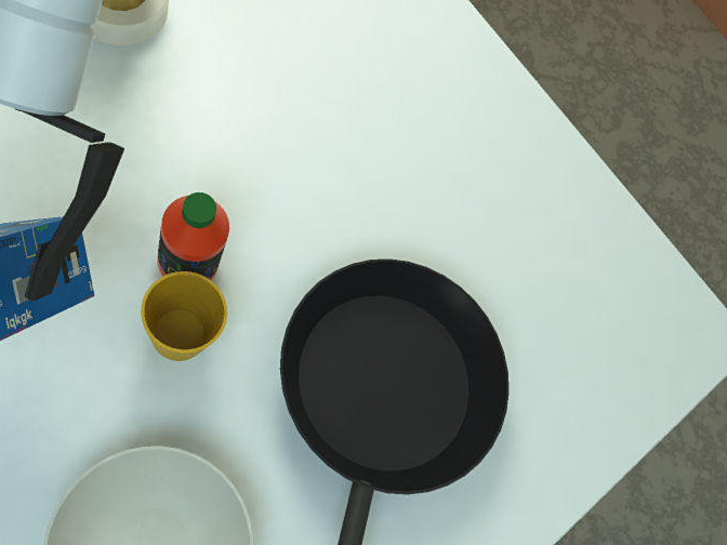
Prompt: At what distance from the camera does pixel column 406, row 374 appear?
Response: 845 millimeters

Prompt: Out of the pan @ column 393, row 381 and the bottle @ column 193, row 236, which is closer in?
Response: the bottle

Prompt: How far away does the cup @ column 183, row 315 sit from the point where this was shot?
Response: 800 millimeters

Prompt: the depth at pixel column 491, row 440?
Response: 803 millimeters

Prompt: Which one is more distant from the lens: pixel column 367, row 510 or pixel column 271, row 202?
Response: pixel column 271, row 202

